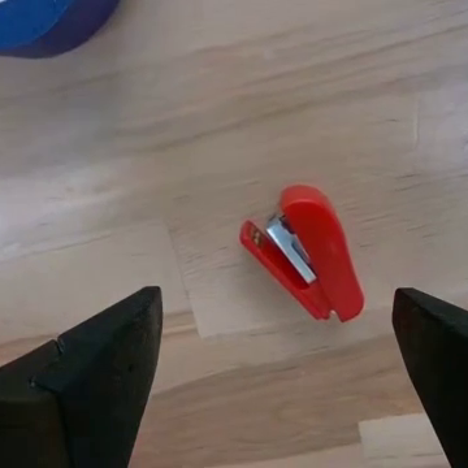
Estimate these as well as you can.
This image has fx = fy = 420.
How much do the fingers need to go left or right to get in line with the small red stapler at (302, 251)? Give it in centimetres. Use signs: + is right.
0.8
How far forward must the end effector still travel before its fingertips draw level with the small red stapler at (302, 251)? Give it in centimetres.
1.2
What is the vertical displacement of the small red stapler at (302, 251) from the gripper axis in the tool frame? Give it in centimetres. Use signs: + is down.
-1.2
